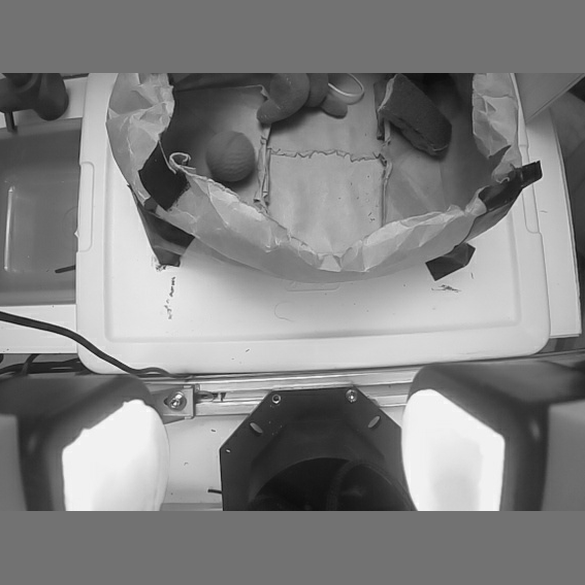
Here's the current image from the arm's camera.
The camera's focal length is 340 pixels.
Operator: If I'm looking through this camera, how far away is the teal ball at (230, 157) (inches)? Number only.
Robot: 10.7
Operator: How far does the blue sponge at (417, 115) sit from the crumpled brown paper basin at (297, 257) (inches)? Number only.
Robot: 7.6
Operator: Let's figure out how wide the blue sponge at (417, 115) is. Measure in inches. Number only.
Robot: 1.3
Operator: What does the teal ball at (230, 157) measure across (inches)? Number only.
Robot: 1.6
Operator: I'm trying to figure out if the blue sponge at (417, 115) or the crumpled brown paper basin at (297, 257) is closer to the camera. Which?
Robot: crumpled brown paper basin
